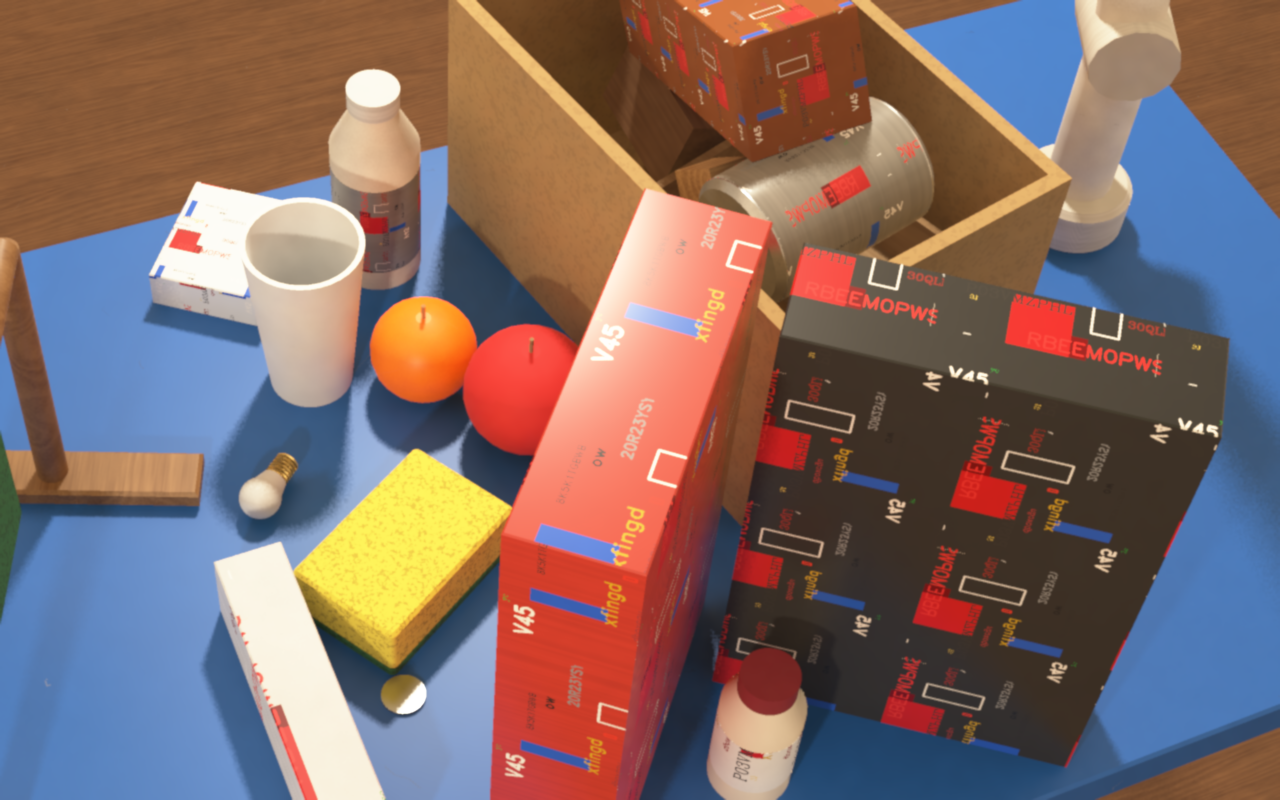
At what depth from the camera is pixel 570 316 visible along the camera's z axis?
126.1 centimetres

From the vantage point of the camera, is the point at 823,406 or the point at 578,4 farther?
the point at 578,4

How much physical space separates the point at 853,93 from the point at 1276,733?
112.6 centimetres

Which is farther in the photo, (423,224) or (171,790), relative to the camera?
(423,224)

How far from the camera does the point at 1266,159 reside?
98.64 inches

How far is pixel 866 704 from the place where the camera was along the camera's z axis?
43.91 inches

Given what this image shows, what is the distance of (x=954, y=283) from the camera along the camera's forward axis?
938mm

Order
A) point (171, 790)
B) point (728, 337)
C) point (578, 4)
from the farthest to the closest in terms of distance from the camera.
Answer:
point (578, 4) → point (171, 790) → point (728, 337)

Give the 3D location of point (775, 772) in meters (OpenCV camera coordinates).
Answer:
(0.067, 0.185, 1.065)

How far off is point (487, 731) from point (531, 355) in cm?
20.8

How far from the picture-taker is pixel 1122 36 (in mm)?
1211

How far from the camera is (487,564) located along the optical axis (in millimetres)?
1155

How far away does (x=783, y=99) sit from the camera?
3.632 feet

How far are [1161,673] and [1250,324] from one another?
271 mm

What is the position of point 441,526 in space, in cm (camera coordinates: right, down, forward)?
(-10.5, 6.7, 113.5)

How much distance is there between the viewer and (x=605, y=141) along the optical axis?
113.8 cm

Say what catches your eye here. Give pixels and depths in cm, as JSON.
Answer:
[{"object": "box", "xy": [624, 508], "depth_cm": 82.8}, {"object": "bottle", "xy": [379, 177], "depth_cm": 121.2}]

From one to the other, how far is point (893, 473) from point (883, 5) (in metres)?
1.748
